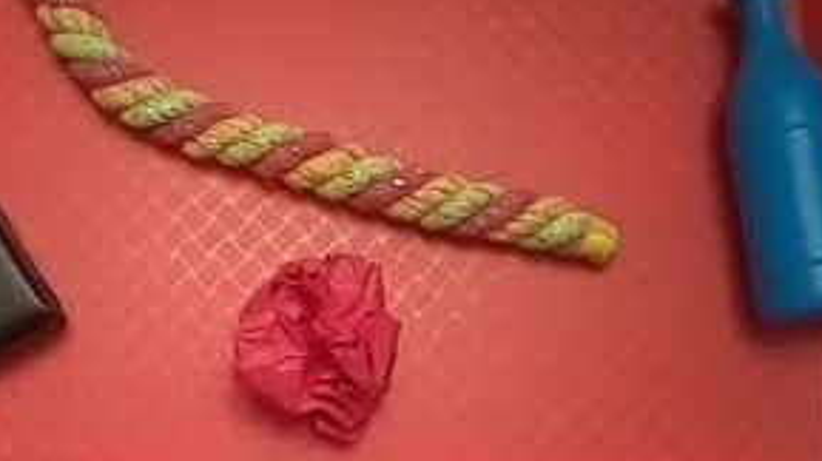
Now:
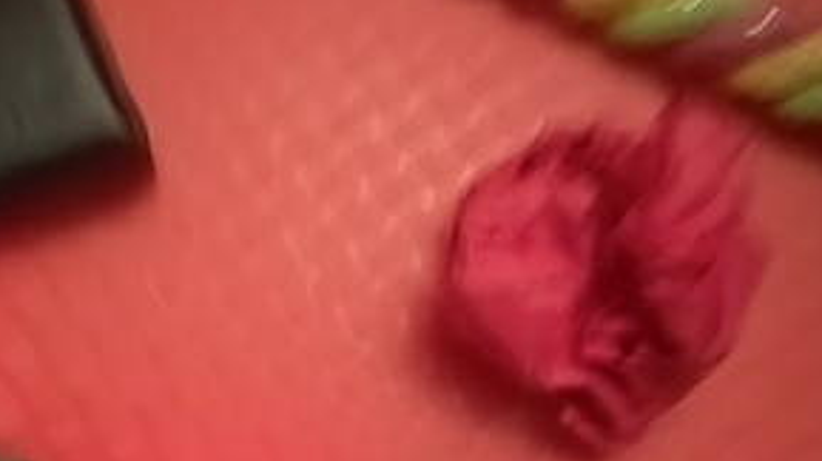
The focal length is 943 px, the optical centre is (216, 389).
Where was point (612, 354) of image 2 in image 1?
[329, 390]
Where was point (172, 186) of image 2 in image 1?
[79, 330]
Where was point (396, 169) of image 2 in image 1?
[207, 298]
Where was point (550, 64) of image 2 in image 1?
[285, 220]
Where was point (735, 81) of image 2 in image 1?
[392, 211]
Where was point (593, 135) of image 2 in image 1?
[301, 269]
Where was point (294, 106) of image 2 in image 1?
[141, 270]
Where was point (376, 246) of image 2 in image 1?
[203, 344]
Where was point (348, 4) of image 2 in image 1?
[163, 204]
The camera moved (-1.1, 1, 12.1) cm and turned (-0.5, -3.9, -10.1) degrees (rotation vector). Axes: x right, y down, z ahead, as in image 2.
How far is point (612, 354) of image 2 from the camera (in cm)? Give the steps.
In image 1: (329, 390)
Lens distortion: small
With the camera's turn undone = (329, 390) rotated by (0.5, 3.9, 10.1) degrees = (393, 407)
Shift in x = 393 - 612 = -219 px
Pixels from centre = 393 - 216 = 177 px
Depth = (focal length * move right - pixels from centre * move ahead) / shift = (943 * (-1.1) - 177 * 12.1) / (-219) = (-1037.3 - 2141.7) / (-219) = -3179 / (-219) = 14.5 cm
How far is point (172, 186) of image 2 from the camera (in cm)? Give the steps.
In image 1: (79, 330)
Lens distortion: small
With the camera's turn undone = (79, 330) rotated by (0.5, 3.9, 10.1) degrees = (157, 305)
Shift in y = 305 - 186 = 119 px
Pixels from centre = 305 - 389 = -84 px
Depth = (focal length * move down - pixels from centre * move ahead) / shift = (943 * 1 - (-84) * 12.1) / 119 = (943 - (-1016.4)) / 119 = 1959.4 / 119 = 16.5 cm
